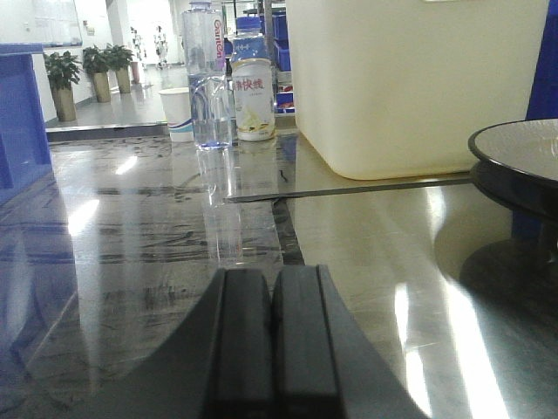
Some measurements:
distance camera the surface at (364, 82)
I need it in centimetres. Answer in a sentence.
From where the picture was taken, the surface at (364, 82) is about 44.3 cm away.

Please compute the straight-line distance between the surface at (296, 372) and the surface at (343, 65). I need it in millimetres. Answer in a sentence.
The surface at (296, 372) and the surface at (343, 65) sit about 414 mm from each other.

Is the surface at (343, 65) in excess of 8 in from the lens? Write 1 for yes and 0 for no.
1

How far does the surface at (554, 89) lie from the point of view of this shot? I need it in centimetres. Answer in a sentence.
The surface at (554, 89) lies at roughly 52.1 cm from the camera.

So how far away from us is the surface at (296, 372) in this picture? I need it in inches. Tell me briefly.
The depth of the surface at (296, 372) is 2.9 in.

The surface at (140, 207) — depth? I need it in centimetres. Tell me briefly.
The surface at (140, 207) sits 46.6 cm from the camera.

